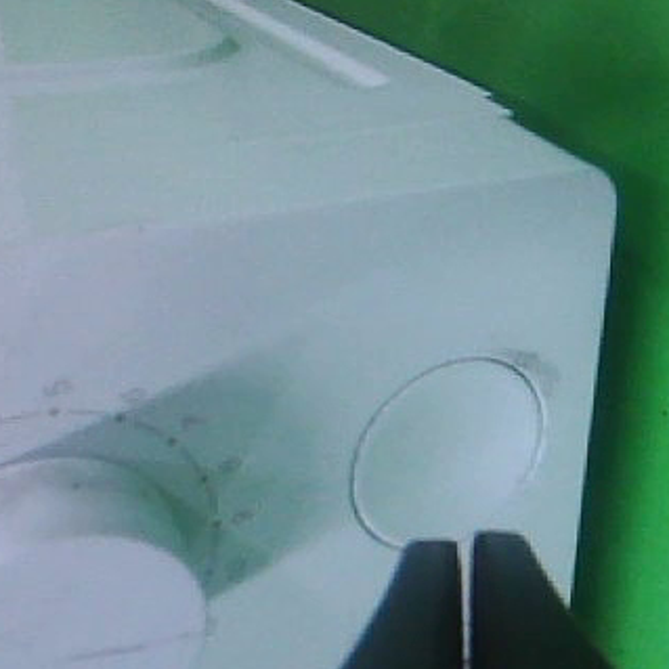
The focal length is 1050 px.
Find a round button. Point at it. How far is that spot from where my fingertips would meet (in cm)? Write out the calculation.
Where the fingertips would meet: at (443, 615), depth: about 12.0 cm
Round button: at (449, 449), depth: about 16.2 cm
Forward = object depth - fingertip depth = 16.2 - 12.0 = 4.2 cm
Right of the fingertips: about 0.1 cm
Down from the fingertips: about -1.5 cm
Distance = sqrt(forward^2 + right^2 + down^2) = sqrt(4.2^2 + 0.1^2 + (-1.5)^2) = 4.5 cm
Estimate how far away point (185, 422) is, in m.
0.140
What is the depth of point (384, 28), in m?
0.251
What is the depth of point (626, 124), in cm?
18.1
